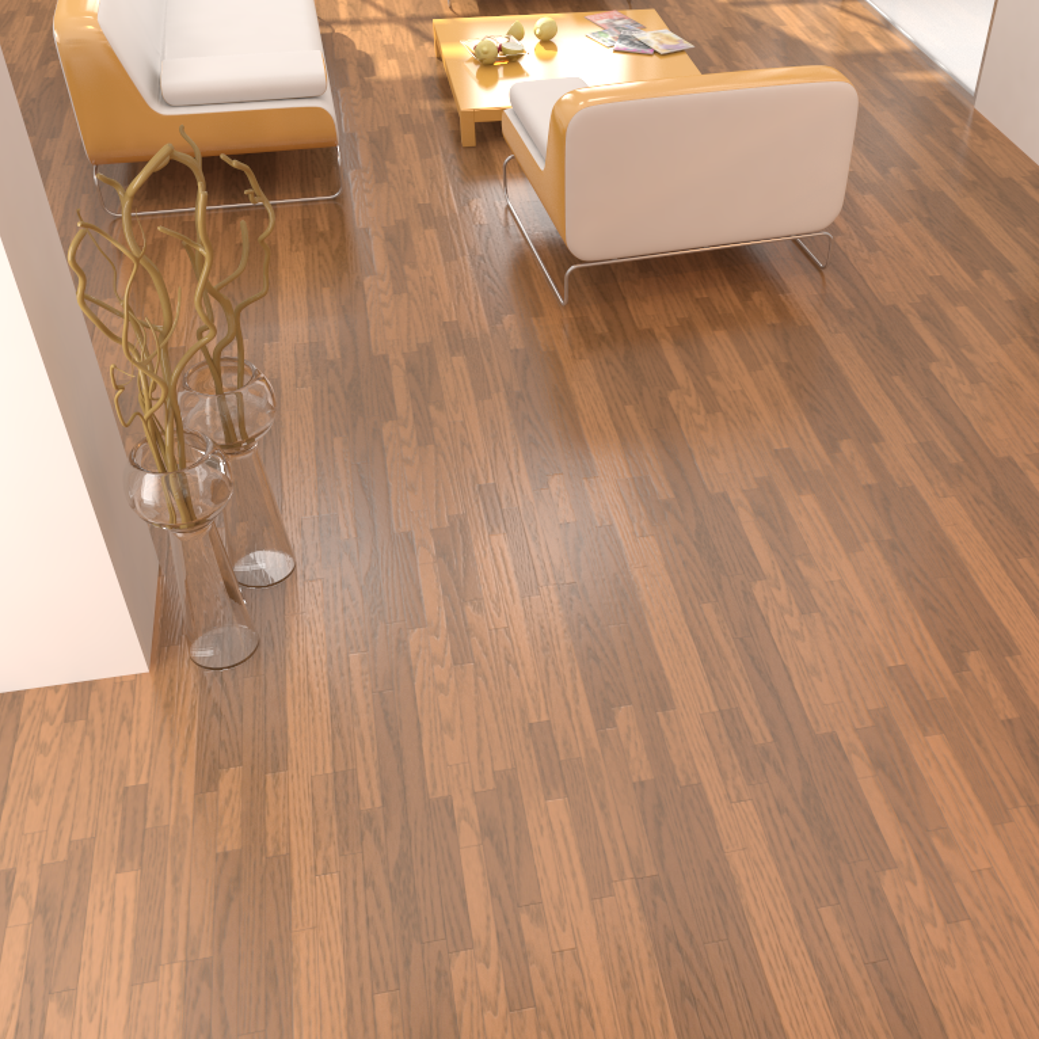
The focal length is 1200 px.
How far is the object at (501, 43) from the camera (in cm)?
491.0
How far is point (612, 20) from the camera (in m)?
5.287
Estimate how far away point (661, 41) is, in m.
5.099
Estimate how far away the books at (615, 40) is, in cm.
516.2
